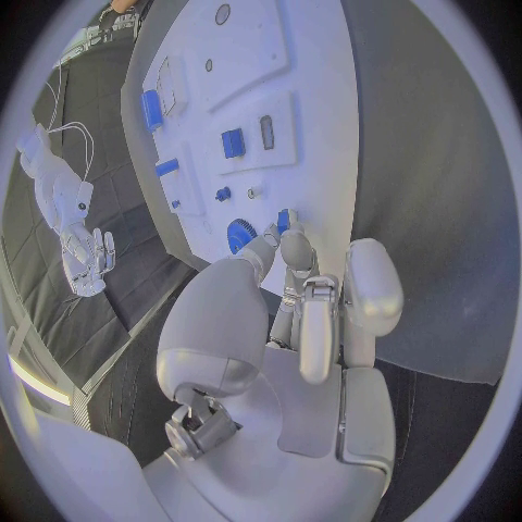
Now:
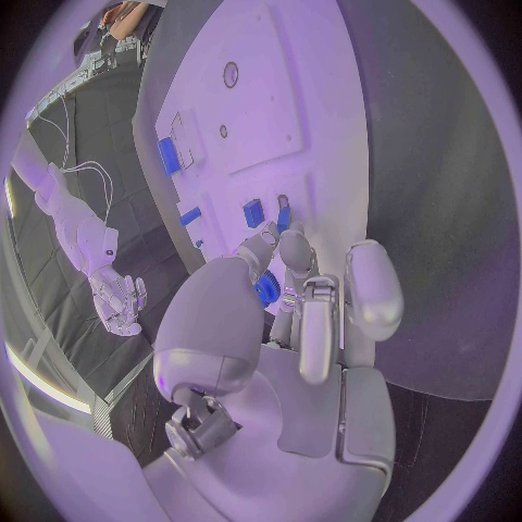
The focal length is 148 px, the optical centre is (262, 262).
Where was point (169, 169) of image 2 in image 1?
[150, 120]
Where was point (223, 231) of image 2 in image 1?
[201, 183]
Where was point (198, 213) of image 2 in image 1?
[176, 165]
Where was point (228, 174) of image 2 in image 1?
[210, 112]
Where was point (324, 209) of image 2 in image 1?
[310, 128]
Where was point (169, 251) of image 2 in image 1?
[149, 232]
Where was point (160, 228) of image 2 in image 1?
[141, 207]
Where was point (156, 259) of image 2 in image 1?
[135, 239]
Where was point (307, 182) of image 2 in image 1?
[291, 99]
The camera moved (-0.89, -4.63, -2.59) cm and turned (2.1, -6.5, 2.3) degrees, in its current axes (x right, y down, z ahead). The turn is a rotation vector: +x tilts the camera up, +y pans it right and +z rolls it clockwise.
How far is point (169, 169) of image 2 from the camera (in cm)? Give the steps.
In image 1: (150, 120)
Lens distortion: too large to triangulate
Estimated depth ≈ 23.0 cm
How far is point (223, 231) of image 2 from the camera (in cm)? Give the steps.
In image 1: (201, 183)
Lens distortion: too large to triangulate
Estimated depth ≈ 25.8 cm
